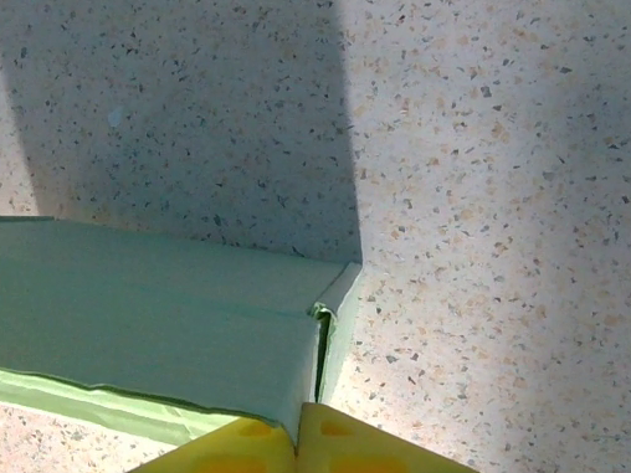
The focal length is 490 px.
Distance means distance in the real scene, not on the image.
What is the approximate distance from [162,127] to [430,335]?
0.152 meters

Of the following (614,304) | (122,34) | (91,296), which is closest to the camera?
(91,296)

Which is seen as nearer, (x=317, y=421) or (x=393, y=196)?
(x=317, y=421)

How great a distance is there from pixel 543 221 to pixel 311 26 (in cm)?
12.3

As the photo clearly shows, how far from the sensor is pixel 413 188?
7.89 inches

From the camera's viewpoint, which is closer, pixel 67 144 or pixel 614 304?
pixel 614 304

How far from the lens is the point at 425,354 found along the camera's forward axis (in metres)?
0.202

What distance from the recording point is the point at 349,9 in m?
0.203

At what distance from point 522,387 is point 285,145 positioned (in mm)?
139

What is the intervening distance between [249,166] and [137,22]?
3.48 inches

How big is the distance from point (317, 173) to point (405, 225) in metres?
0.043

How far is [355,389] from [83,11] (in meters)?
0.219

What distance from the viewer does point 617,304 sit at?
0.185m

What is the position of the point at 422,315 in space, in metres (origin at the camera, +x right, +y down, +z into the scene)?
(0.044, 0.033, 0.202)

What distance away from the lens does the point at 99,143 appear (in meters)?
0.233

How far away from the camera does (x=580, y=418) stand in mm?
190

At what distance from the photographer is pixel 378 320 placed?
0.675 feet

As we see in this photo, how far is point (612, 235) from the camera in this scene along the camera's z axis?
185 millimetres

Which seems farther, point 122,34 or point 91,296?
point 122,34

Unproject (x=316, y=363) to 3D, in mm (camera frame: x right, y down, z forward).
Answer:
(0, 28, 105)

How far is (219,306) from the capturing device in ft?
0.358

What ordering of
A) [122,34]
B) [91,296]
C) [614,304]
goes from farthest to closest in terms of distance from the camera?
[122,34] > [614,304] > [91,296]

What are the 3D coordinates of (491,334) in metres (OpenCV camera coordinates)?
(0.070, 0.039, 0.196)
